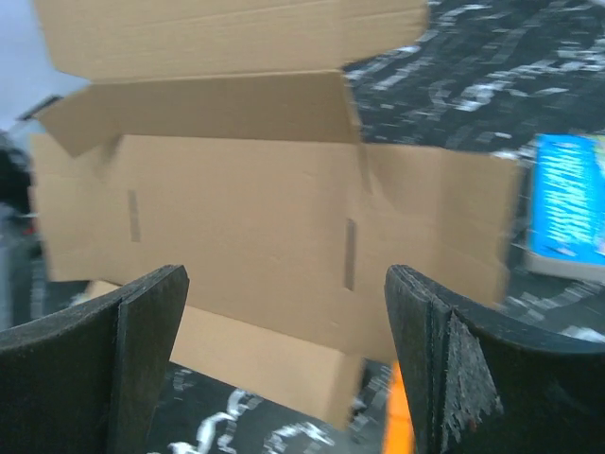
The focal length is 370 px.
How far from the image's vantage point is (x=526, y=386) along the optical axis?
0.201 ft

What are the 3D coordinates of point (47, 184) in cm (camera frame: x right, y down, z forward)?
(-27.5, -4.9, 39.7)

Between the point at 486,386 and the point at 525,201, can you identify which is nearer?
the point at 486,386

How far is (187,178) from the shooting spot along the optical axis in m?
0.338

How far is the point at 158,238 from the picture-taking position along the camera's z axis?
1.232 ft

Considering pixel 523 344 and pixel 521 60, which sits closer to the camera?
pixel 523 344

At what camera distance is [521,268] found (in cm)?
31.2

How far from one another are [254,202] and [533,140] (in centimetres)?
28.1

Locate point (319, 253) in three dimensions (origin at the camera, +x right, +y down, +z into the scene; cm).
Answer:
(1.3, 1.9, 29.8)

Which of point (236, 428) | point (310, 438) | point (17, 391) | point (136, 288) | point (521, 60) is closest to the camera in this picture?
point (17, 391)

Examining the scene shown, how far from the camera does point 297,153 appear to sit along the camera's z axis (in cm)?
28.2

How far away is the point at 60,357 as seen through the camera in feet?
0.244

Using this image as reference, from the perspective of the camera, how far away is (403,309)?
0.122 meters

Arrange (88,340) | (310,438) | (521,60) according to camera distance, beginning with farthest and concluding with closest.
(521,60)
(310,438)
(88,340)

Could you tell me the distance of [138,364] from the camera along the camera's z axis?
10.6cm

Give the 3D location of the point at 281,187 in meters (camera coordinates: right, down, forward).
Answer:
(-0.017, -0.034, 0.297)

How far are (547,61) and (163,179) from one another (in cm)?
42.6

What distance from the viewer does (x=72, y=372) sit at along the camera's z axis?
0.256 ft

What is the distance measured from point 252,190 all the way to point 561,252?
9.64 inches

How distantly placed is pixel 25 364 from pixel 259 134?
0.245 meters

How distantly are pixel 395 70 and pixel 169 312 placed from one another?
44.7cm

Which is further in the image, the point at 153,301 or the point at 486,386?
the point at 153,301

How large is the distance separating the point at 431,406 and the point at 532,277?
26.0 cm
